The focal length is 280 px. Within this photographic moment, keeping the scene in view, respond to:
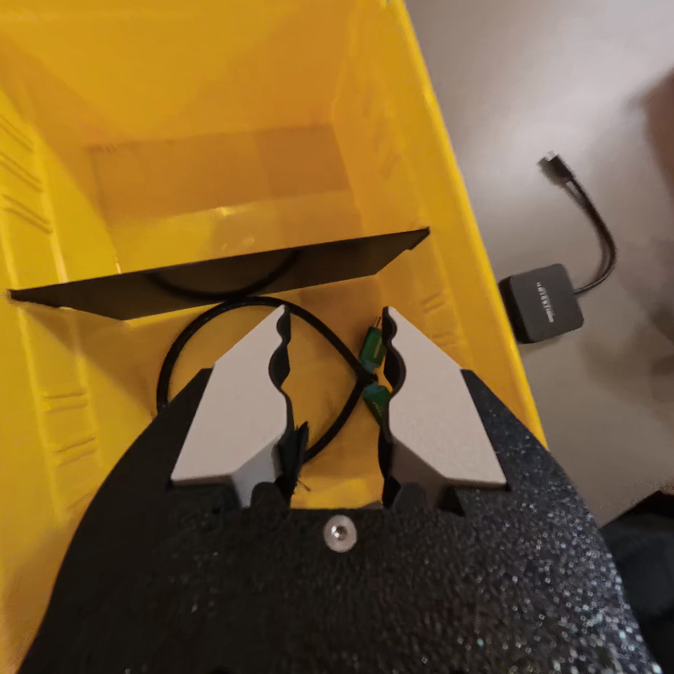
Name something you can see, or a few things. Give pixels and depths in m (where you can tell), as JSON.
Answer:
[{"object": "black switch", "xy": [540, 302], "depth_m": 0.243}, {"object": "black braided cable", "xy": [180, 338]}, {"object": "open yellow bin", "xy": [368, 120], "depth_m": 0.189}, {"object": "grey counter", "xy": [510, 91], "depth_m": 0.280}, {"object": "black divider", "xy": [218, 277], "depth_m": 0.158}]

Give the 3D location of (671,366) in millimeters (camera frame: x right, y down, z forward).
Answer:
(325, 28, 275)

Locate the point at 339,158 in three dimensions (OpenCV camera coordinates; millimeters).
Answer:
(2, -150, 238)

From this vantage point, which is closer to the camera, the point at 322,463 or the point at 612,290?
the point at 322,463

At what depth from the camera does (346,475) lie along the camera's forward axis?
209mm

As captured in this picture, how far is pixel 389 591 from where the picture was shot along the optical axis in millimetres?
43

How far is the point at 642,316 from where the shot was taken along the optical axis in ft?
0.905

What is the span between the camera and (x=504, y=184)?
0.267 metres

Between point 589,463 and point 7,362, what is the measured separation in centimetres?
38.9

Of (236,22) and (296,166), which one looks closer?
(236,22)

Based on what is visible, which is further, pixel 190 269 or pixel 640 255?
pixel 640 255

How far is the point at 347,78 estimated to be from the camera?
200 mm

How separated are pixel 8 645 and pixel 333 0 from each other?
1.047 ft

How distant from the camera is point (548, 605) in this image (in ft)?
0.138

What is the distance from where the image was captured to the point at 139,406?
0.184m

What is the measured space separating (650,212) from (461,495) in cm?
41.2

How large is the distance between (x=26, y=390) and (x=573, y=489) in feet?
0.608

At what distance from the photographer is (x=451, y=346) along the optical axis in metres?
0.165
